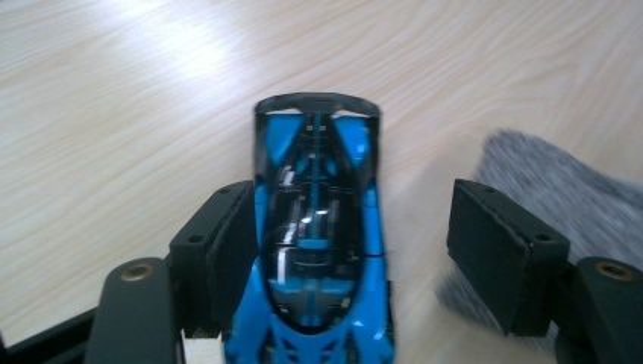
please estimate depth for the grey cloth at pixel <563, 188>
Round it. 19cm
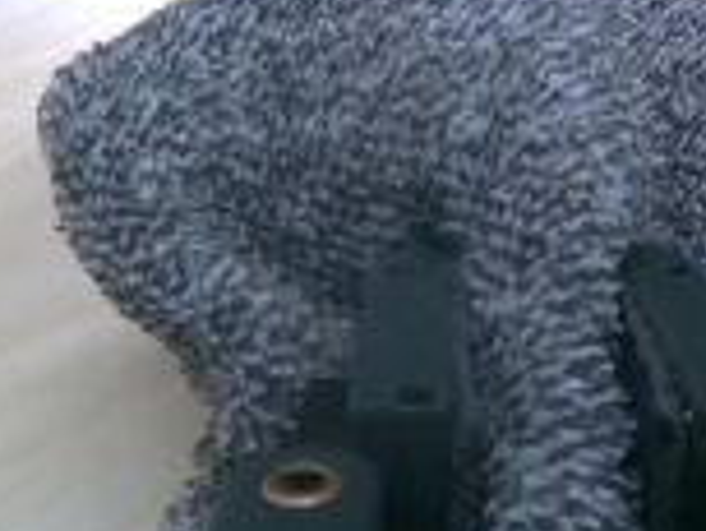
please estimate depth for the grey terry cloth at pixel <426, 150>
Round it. 9cm
